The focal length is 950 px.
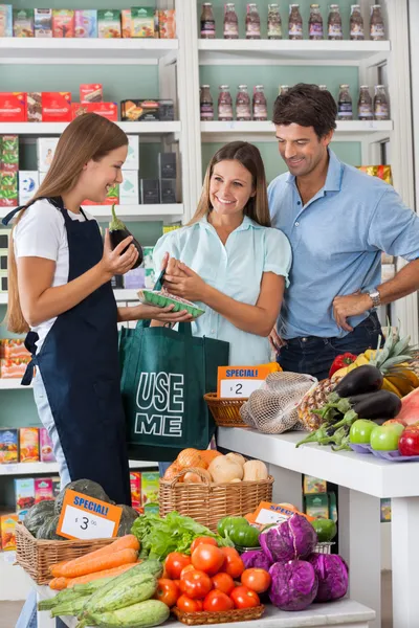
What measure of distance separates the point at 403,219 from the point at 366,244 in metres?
0.15

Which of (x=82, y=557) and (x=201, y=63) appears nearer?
(x=82, y=557)

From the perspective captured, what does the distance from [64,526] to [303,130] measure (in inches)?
59.1

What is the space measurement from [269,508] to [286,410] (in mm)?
405

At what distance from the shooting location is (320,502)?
468 cm

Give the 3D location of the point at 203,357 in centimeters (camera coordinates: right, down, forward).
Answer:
(-2, 12, 272)

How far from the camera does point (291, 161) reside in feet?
9.72

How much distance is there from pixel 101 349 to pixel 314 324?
77 centimetres

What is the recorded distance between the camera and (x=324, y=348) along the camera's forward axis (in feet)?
9.69

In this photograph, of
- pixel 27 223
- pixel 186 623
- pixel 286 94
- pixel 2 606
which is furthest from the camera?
pixel 2 606

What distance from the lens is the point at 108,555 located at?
73.4 inches

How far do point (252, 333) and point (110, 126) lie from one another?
2.36 feet

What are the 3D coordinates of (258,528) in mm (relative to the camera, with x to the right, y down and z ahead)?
(103, 454, 2008)

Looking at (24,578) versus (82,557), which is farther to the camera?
(24,578)

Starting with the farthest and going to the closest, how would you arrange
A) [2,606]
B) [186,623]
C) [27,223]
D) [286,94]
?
[2,606], [286,94], [27,223], [186,623]

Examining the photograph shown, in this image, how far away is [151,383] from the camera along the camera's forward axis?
269 centimetres

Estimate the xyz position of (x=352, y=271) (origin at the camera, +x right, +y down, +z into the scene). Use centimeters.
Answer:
(45, -13, 300)

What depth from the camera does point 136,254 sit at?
251 centimetres

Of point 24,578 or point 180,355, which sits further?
point 24,578

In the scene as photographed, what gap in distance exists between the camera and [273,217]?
3.13 metres

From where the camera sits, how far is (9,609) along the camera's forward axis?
425cm

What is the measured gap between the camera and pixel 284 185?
10.3 feet

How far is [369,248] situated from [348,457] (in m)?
1.16
